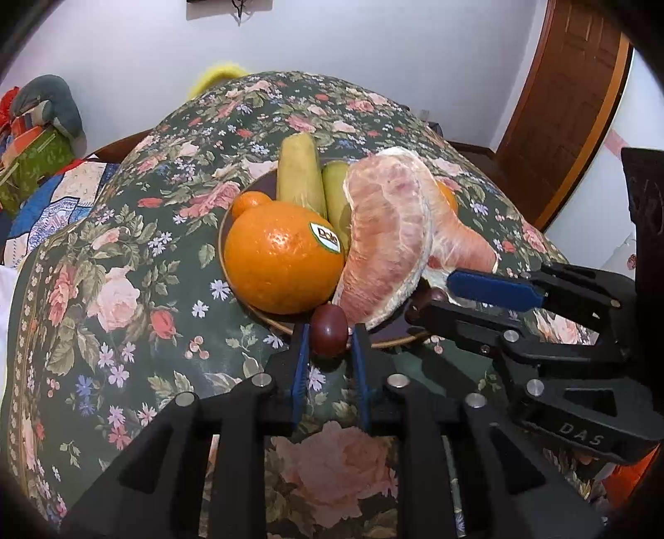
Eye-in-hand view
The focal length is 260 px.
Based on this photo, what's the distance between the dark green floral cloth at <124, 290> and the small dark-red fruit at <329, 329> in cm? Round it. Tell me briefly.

Roughly 14 cm.

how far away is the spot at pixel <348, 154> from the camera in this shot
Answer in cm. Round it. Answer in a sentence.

The depth is 30 cm.

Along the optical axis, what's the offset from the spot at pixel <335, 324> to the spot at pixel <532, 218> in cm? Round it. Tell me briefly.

127 cm more distance.

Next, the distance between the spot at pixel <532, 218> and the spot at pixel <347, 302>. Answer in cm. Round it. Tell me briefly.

Close to 193 cm.

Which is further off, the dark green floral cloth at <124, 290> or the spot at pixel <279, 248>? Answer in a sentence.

It's the dark green floral cloth at <124, 290>.

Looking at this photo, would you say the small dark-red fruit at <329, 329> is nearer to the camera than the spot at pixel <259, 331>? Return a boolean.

True

